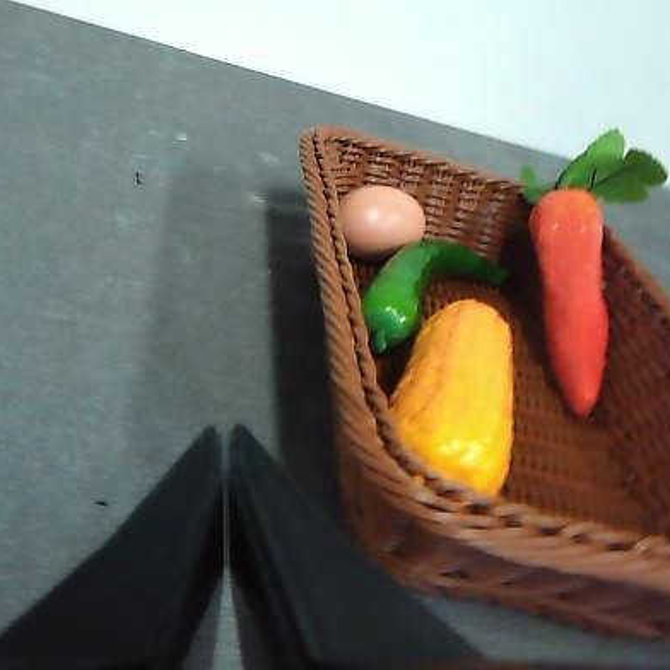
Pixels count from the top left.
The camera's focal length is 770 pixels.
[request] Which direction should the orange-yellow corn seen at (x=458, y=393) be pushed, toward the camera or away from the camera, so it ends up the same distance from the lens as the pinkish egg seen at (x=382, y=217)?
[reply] away from the camera
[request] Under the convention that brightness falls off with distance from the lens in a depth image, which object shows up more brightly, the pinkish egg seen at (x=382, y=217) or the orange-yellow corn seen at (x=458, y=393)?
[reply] the orange-yellow corn
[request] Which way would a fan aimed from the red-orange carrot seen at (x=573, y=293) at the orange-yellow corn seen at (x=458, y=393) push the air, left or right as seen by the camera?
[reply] left
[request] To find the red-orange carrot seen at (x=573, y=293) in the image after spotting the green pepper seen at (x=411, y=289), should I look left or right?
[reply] right
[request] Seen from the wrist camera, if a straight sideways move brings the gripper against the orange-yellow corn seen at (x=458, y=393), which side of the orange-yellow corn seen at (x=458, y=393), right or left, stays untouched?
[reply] right
